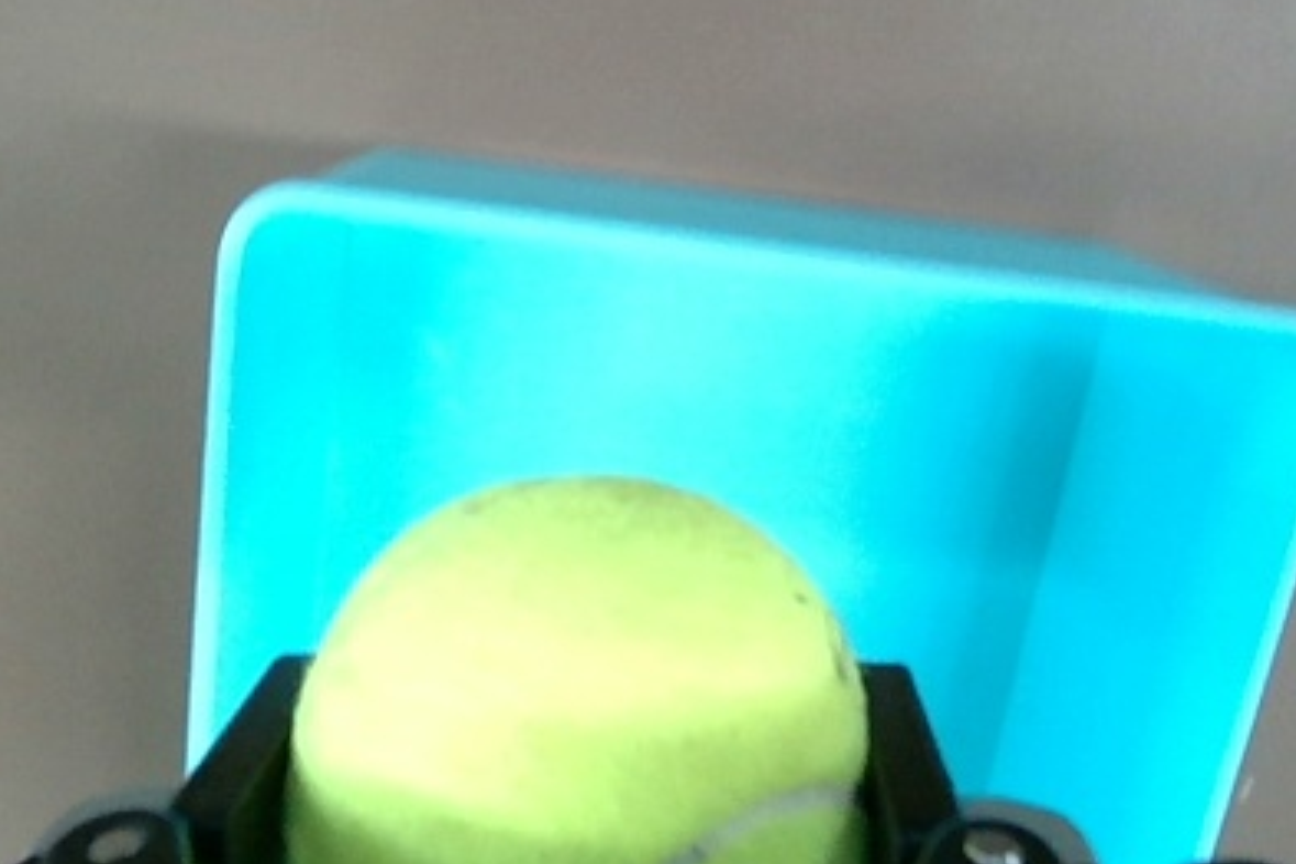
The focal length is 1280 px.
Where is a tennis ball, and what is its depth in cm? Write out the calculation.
Pixel: (585, 704)
Endpoints: (295, 760), (862, 760)
Size in pixels = 862 - 295 = 567 px
Real size ≈ 5.8 cm
Distance = focal length · real size / size in pixels = 1280 · 5.8 / 567 = 13.1 cm
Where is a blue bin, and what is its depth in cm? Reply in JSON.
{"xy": [1047, 456], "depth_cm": 38.3}
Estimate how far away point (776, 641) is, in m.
0.133
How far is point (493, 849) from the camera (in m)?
0.117
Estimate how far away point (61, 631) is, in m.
0.367
